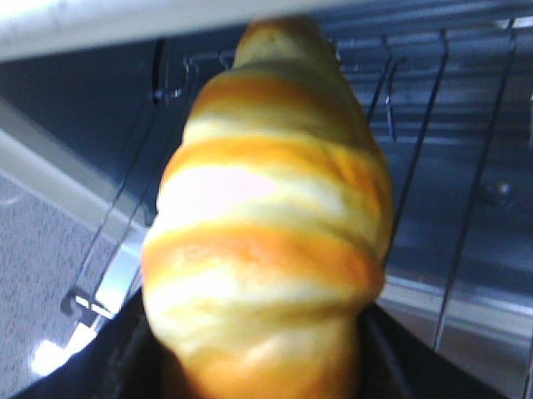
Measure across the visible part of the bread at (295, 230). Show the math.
Real span ≈ 5.3 cm
Endpoints: (159, 192), (385, 255)
Apparent span = √((385 - 159)² + (255 - 192)²) = 235 px
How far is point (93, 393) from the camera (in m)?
0.069
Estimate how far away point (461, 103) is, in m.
0.233
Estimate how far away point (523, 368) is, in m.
0.156
